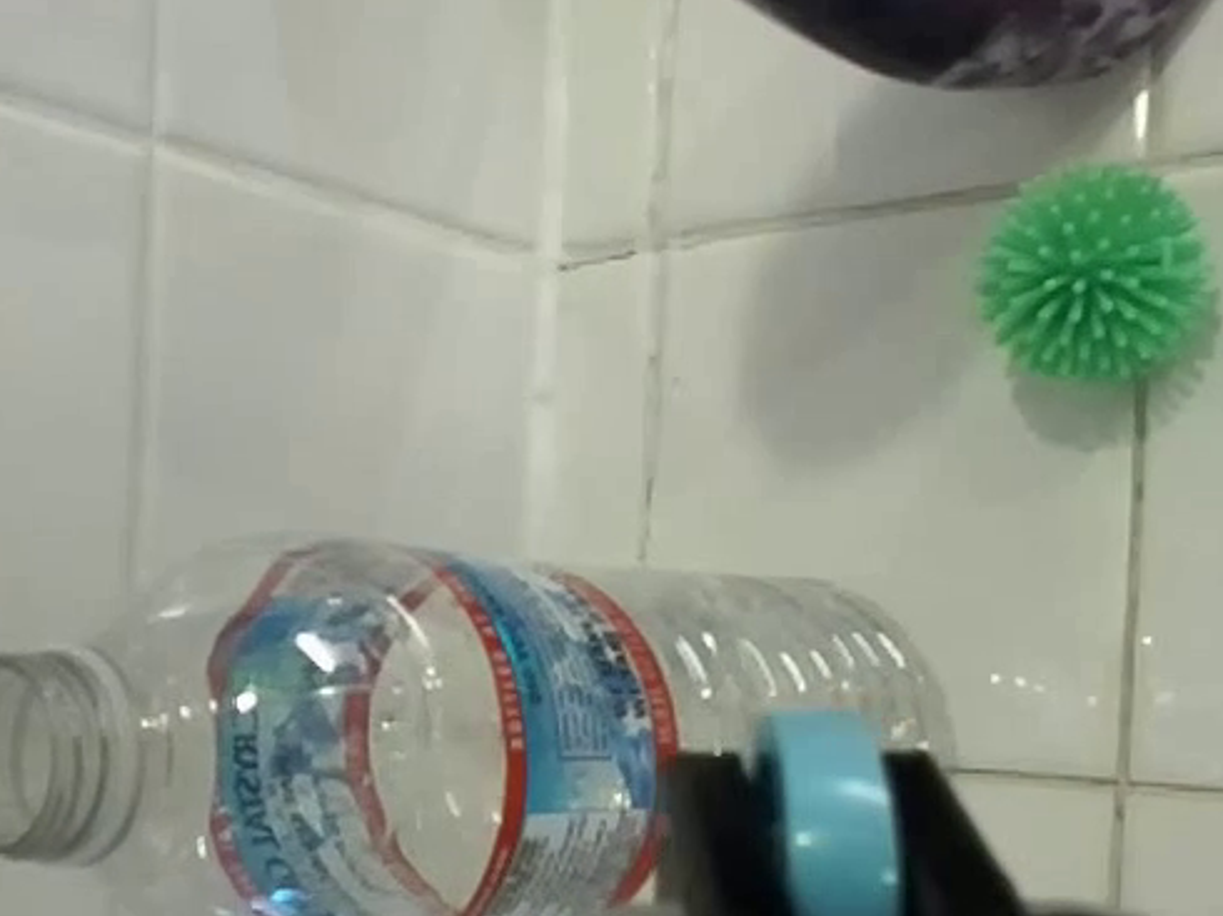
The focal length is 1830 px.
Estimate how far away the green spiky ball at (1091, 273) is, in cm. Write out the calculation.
Physical span ≈ 3.8 cm
Opposite edges: (979, 273), (1211, 273)
Span in pixels = 1211 − 979 = 232 px
Distance = focal length × physical span / span in pixels = 1830 × 3.8 / 232 = 30.0 cm
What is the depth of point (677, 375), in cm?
40.5
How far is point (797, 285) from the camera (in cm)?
38.5
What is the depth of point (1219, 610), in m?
0.322
